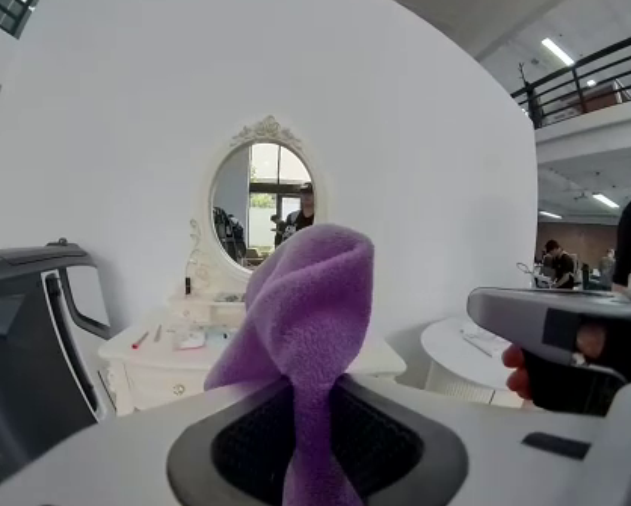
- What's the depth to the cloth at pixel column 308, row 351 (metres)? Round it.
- 0.09 metres
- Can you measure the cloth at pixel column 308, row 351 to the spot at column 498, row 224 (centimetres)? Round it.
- 151 centimetres
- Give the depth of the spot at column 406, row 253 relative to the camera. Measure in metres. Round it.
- 1.04 metres
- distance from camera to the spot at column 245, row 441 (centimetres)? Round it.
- 6 centimetres
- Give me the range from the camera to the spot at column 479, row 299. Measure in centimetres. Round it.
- 14 centimetres
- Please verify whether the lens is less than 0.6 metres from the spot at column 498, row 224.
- Nope
